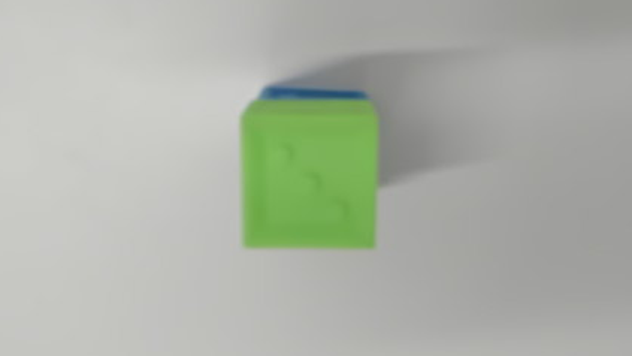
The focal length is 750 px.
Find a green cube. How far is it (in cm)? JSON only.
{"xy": [310, 150], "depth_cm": 29.3}
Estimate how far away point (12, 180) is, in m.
0.41
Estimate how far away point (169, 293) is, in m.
0.42
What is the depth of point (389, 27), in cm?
38.2
